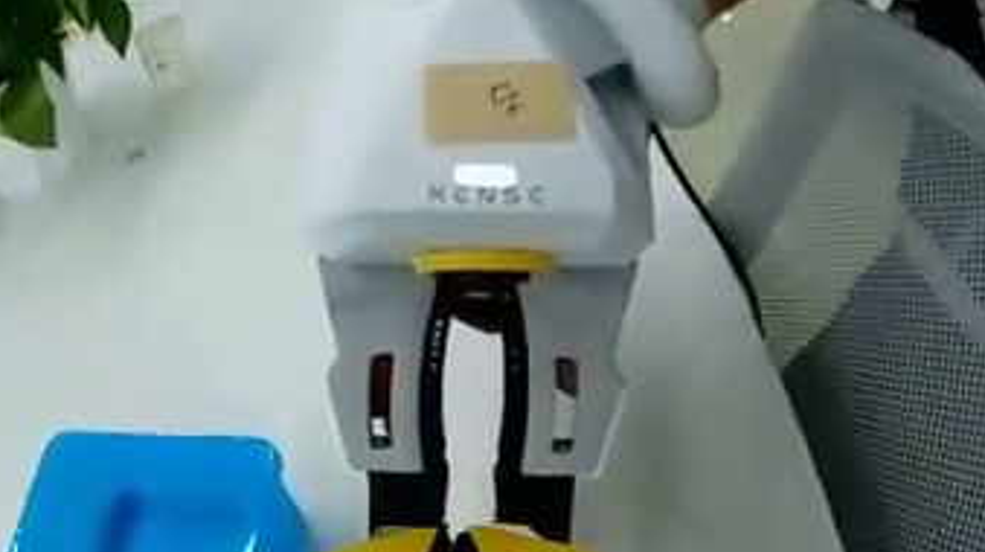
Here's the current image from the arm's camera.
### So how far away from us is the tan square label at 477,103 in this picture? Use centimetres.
10 cm.

